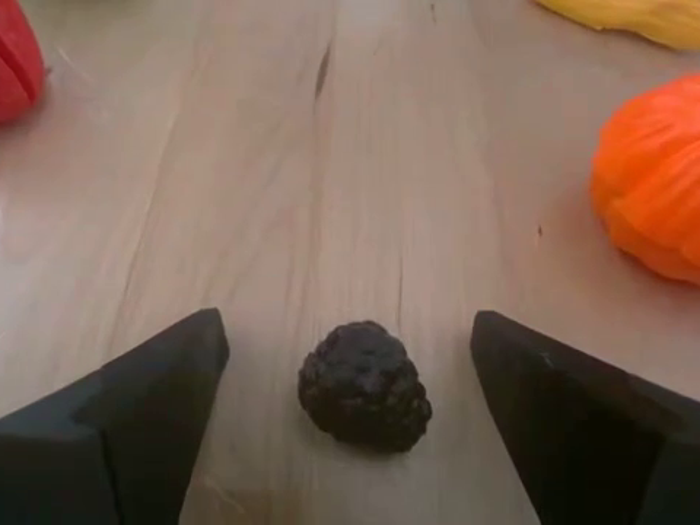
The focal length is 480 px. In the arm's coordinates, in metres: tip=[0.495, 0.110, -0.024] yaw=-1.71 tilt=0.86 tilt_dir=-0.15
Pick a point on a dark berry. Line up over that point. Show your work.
Dark berry: pixel (365, 385)
Spot straight below the gripper: (352, 339)
Gap right in the picture: about 0.001 m
Gap up in the picture: about -0.014 m
Picture right, in the arm's axes = (cos(yaw), sin(yaw)) = (cos(-1.71), sin(-1.71)) = (-0.139, -0.990)
Picture up, in the arm's axes = (-sin(yaw), cos(yaw)) = (0.990, -0.139)
Move = gap right * picture right + gap up * picture up = 0.001 * (-0.139, -0.990) + (-0.014) * (0.990, -0.139) = (-0.014, 0.001) m
Target = tip + move = (0.495, 0.110) + (-0.014, 0.001) = (0.481, 0.111) m
Distance to move = sqrt((-0.014)^2 + 0.001^2) = 0.014 m
Lined up to begin with (within 0.02 m)? 0.014 < 0.02, so yes
